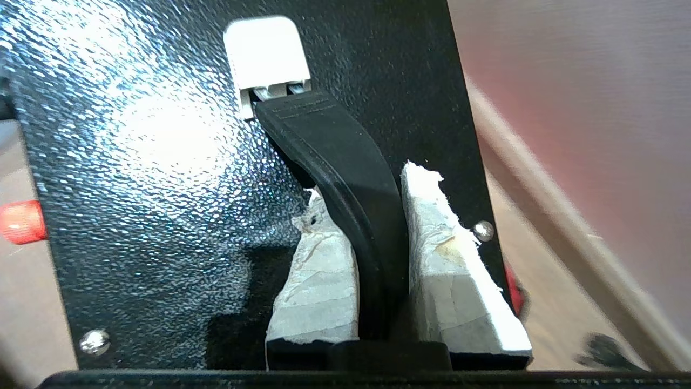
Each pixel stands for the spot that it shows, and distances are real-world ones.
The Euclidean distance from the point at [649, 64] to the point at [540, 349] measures 37.5 cm.
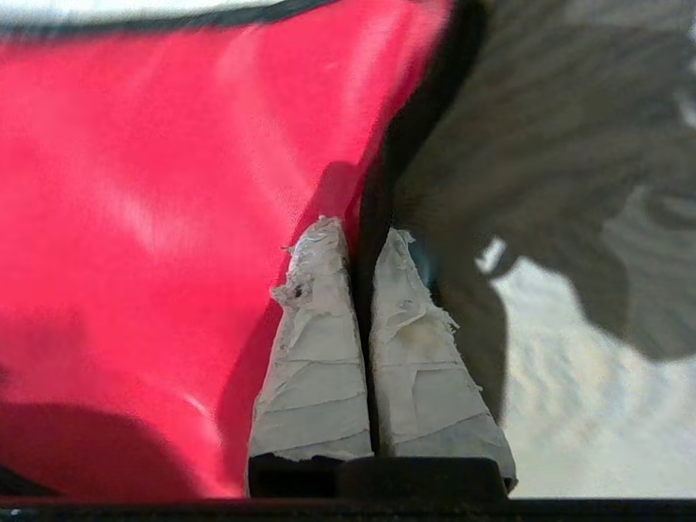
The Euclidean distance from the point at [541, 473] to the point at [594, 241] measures 12.9 cm.
